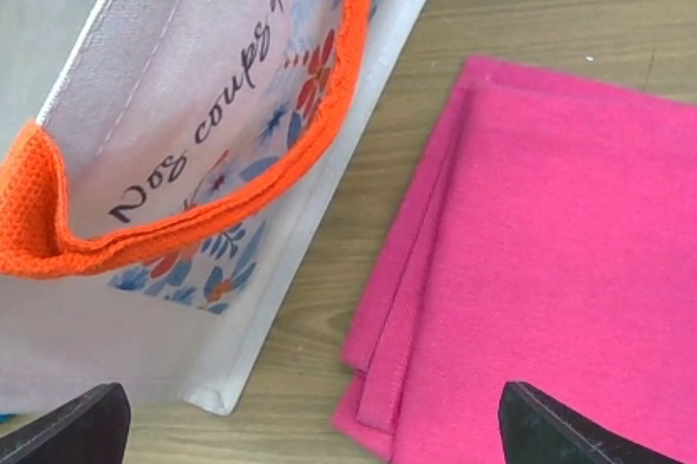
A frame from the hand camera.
Input: Does shifting the gripper leftward increase its distance from the pink cloth at pixel 645,258? Return JSON.
Output: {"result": true}
Input: From the wrist camera's view, toward which side should the orange handle be moved to get in line with the gripper? Return JSON.
Output: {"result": "right"}
Input: Along the camera's axes, how far is it from the bag at pixel 128,250 to the orange handle at pixel 17,235 in each of left/right, up/down and forward/back? Give it in millimeters. Positive means right and down and forward. Return JSON.
Output: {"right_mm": -18, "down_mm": -1, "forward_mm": -32}
Input: compared to the orange handle, is the pink cloth at pixel 645,258 farther from or closer to the camera? Return JSON.
Output: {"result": "farther"}
